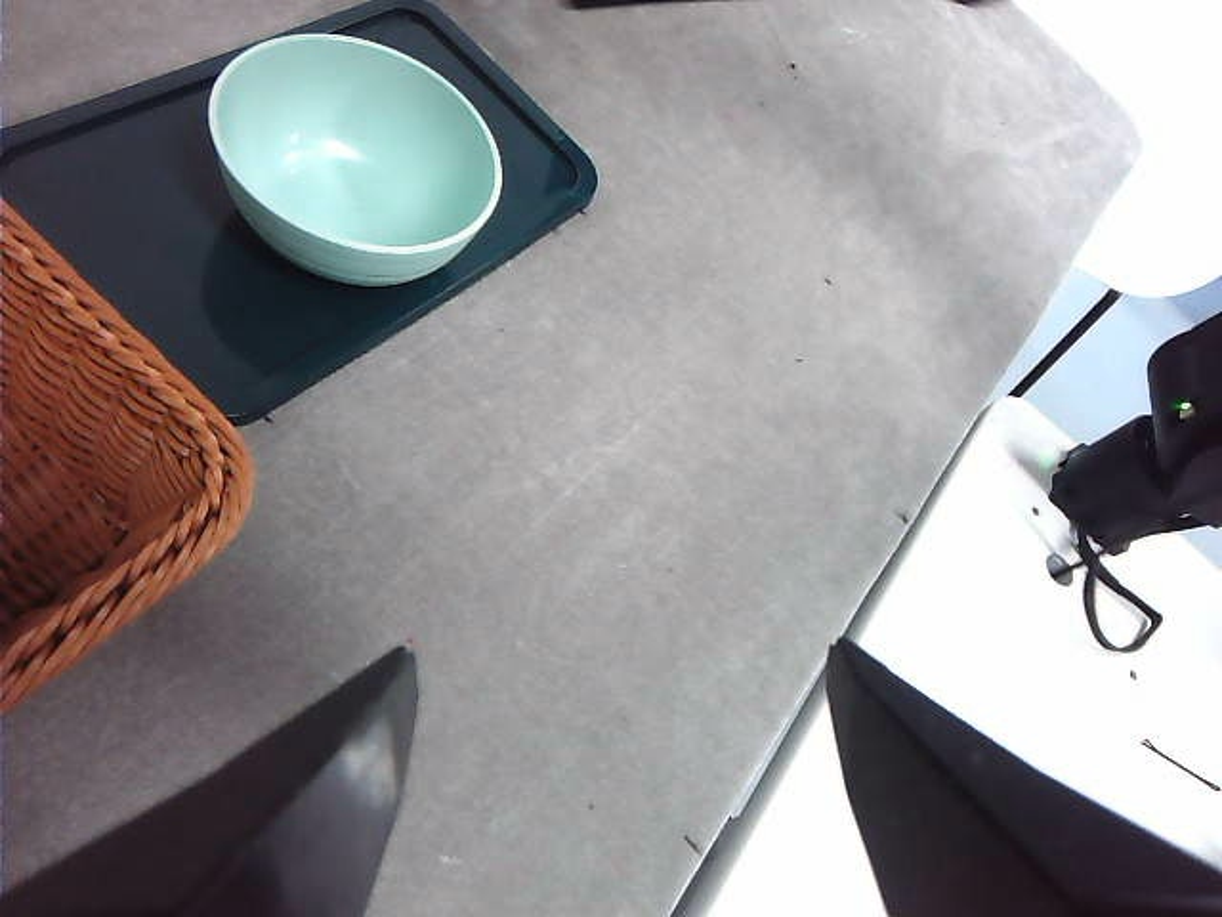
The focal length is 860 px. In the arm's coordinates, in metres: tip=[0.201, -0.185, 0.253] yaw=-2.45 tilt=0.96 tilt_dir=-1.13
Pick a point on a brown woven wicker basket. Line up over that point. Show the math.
Brown woven wicker basket: at (125, 469)
Where the gripper would land: (411, 875)
Offset right in the picture ≈ -0.121 m
Offset up in the picture ≈ 0.122 m
Picture right, in the arm's axes = (cos(yaw), sin(yaw)) = (cos(-2.45), sin(-2.45)) = (-0.770, -0.638)
Picture up, in the arm's axes = (-sin(yaw), cos(yaw)) = (0.638, -0.770)
Move = offset right · picture right + offset up · picture up = -0.121 · (-0.770, -0.638) + 0.122 · (0.638, -0.770) = (0.171, -0.017) m
New position = tip + move = (0.201, -0.185) + (0.171, -0.017) = (0.372, -0.202) m
Length of the move = √(0.171² + (-0.017)²) = 0.172 m
Lined up already (within 0.02 m)? 0.172 ≥ 0.02, so no
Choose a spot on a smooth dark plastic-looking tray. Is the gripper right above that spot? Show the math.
Smooth dark plastic-looking tray: at (111, 172)
Where the gripper would land: (411, 875)
Offset right in the picture ≈ -0.168 m
Offset up in the picture ≈ 0.273 m
Picture right, in the arm's axes = (cos(yaw), sin(yaw)) = (cos(-2.45), sin(-2.45)) = (-0.770, -0.638)
Picture up, in the arm's axes = (-sin(yaw), cos(yaw)) = (0.638, -0.770)
Move = offset right · picture right + offset up · picture up = -0.168 · (-0.770, -0.638) + 0.273 · (0.638, -0.770) = (0.304, -0.103) m
New position = tip + move = (0.201, -0.185) + (0.304, -0.103) = (0.505, -0.288) m
Length of the move = √(0.304² + (-0.103)²) = 0.321 m
Lined up (within 0.02 m)? 0.321 ≥ 0.02, so no
